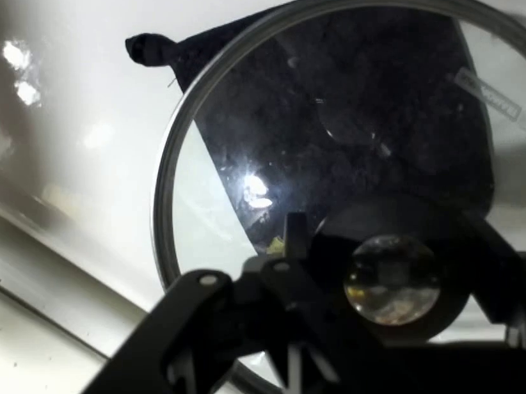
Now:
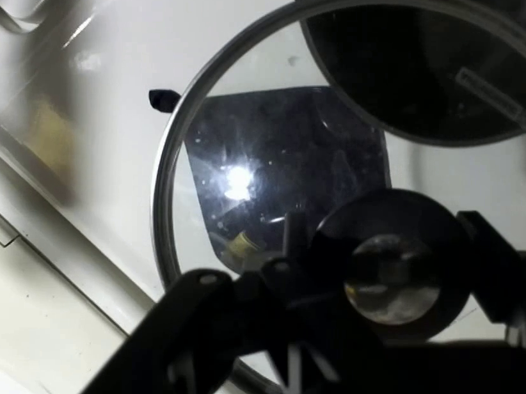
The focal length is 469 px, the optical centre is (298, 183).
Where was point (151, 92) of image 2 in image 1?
[128, 41]
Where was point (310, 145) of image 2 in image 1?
moved
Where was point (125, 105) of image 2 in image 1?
[97, 70]
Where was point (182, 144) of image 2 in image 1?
moved
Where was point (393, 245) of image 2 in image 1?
moved
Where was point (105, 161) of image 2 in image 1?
[84, 154]
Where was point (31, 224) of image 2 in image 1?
[3, 264]
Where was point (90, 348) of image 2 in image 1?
out of view
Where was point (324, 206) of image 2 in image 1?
moved
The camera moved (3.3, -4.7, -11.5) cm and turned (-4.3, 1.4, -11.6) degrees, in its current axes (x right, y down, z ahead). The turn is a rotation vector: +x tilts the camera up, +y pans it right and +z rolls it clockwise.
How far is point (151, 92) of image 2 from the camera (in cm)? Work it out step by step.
Same point in image 1: (128, 41)
Lens distortion: small
With the camera's turn undone = (128, 41) rotated by (4.3, -1.4, 11.6) degrees = (147, -34)
Shift in y = -34 - 92 = -126 px
Pixels from centre = -34 - 183 = -217 px
Depth = (focal length * move down - pixels from centre * move ahead) / shift = (469 * (-4.7) - (-217) * (-11.5)) / (-126) = (-2204.3 - 2495.5) / (-126) = -4699.8 / (-126) = 37.3 cm
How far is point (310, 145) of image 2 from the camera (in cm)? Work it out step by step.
Same point in image 1: it moved, so can't triangulate
Depth by eye: about 19.5 cm
